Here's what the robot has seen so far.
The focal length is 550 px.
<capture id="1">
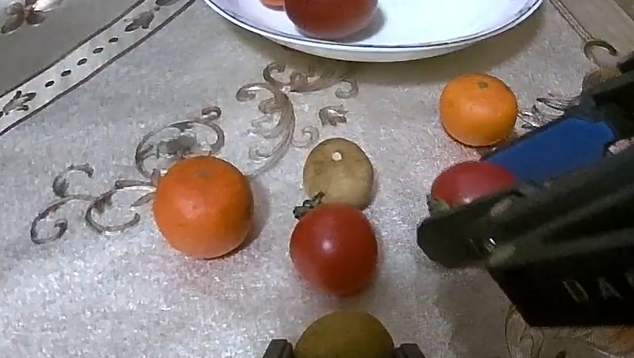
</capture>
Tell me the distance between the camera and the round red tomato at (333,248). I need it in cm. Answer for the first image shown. 16.6 centimeters
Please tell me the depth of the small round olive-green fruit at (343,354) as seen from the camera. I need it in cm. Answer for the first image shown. 13.9 centimeters
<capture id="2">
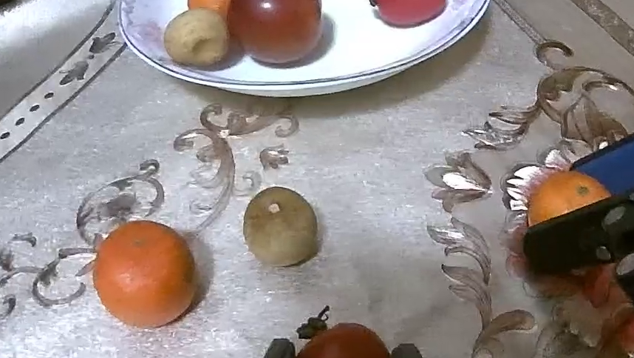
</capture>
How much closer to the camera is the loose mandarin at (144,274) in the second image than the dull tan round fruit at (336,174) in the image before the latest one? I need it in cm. 2.5 centimeters
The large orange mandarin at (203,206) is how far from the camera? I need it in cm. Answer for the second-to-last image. 17.0 centimeters
